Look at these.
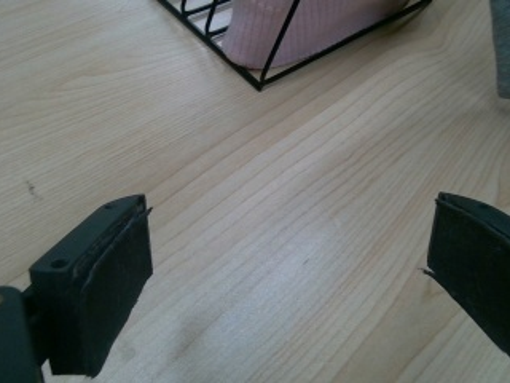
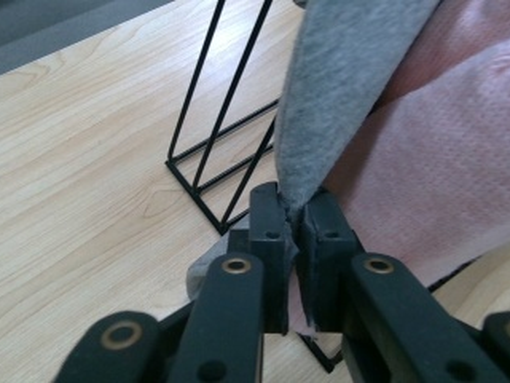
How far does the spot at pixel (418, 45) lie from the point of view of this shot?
8.8 centimetres
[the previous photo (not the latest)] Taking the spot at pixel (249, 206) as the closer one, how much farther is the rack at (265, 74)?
4.0 centimetres
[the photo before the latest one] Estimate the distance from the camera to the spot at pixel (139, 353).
13.9 centimetres
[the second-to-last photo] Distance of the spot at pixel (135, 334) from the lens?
14.2 centimetres
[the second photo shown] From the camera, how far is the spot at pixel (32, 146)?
23.9 centimetres
